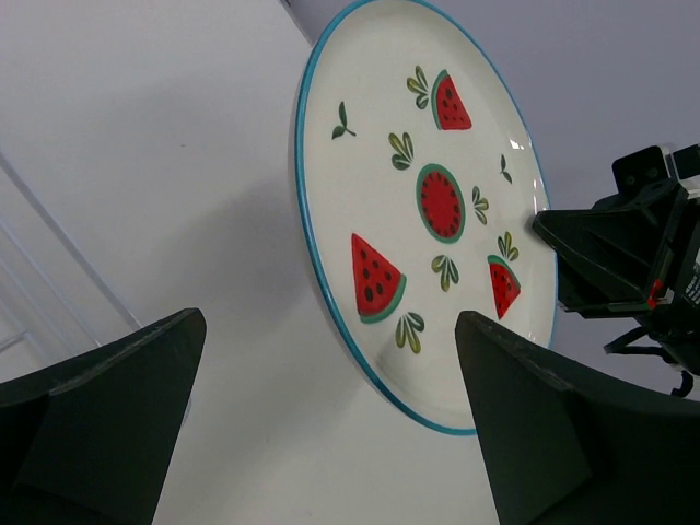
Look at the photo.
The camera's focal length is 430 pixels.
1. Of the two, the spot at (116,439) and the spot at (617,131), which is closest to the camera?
The spot at (116,439), I think.
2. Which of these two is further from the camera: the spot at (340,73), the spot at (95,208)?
It's the spot at (95,208).
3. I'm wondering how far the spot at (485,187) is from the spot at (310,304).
~8.9 in
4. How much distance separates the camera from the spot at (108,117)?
Roughly 13.4 in from the viewpoint.
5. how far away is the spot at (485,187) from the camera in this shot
Looks like 9.3 in.
